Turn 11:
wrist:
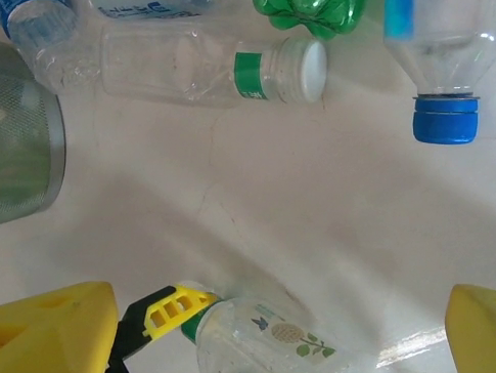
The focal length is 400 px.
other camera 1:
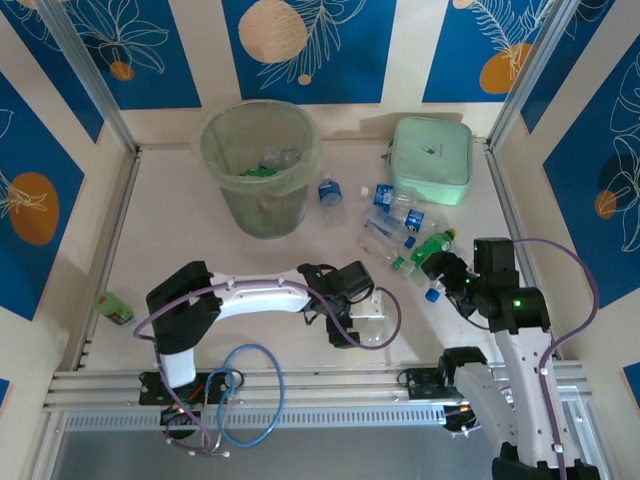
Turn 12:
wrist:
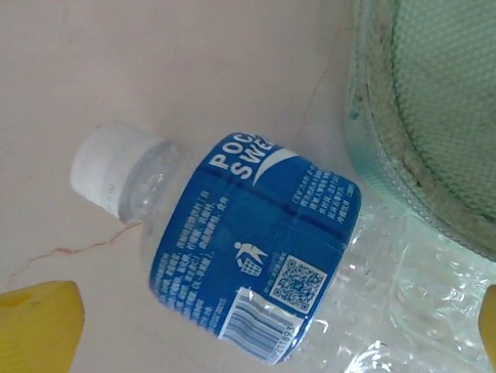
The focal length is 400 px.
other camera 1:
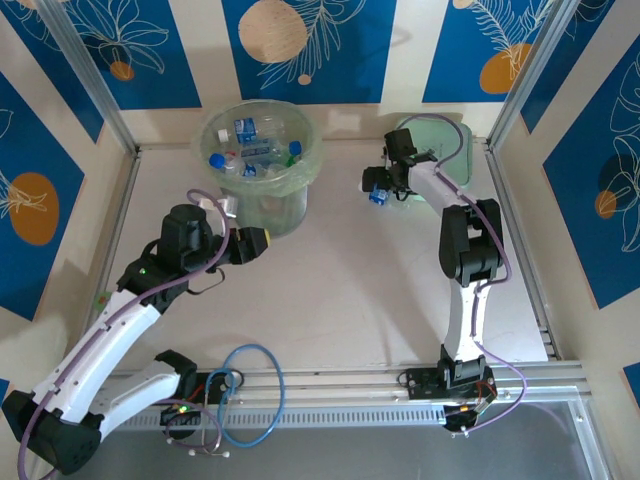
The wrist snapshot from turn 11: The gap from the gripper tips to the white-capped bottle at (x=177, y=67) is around twenty-one centimetres.
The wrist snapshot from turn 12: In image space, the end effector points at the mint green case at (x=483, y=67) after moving up.
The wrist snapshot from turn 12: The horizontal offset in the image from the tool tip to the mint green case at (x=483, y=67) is four centimetres to the right.
